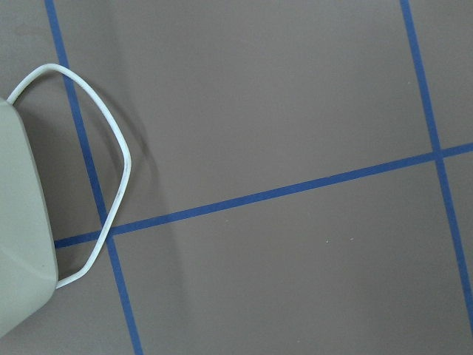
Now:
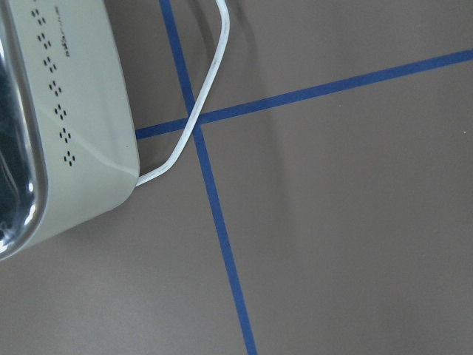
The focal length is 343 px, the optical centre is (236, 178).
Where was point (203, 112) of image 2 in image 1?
[114, 225]
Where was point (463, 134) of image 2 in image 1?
[326, 243]
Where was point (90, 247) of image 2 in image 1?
[18, 338]
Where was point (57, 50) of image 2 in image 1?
out of view
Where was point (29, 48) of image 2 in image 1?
out of view
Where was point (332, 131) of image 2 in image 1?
[221, 241]
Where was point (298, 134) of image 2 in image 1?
[193, 244]
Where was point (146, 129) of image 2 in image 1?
[66, 239]
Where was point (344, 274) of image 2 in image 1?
out of view
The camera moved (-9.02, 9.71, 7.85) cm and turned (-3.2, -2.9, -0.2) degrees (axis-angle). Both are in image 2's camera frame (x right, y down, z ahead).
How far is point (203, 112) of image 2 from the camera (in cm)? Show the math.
Match in image 1: (114, 225)
Lens distortion: small
Without the rotation = (114, 225) rotated by (3.2, 2.9, 0.2) degrees = (134, 205)
Shift in y = 205 - 112 = 93 px
Pixels from centre = 205 - 178 = 27 px
Depth = (focal length · move down - pixels from centre · move ahead) / shift = (343 · 9.71 - 27 · 7.85) / 93 = (3330.53 - 211.95) / 93 = 3118.58 / 93 = 33.5 cm
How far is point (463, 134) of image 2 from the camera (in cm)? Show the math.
Match in image 1: (326, 243)
Lens distortion: small
Without the rotation = (326, 243) rotated by (3.2, 2.9, 0.2) degrees = (344, 224)
Shift in x = 344 - 463 = -119 px
Pixels from centre = 344 - 236 = 108 px
Depth = (focal length · move right - pixels from centre · move ahead) / shift = (343 · (-9.02) - 108 · 7.85) / (-119) = (-3093.86 - 847.8) / (-119) = -3941.66 / (-119) = 33.1 cm
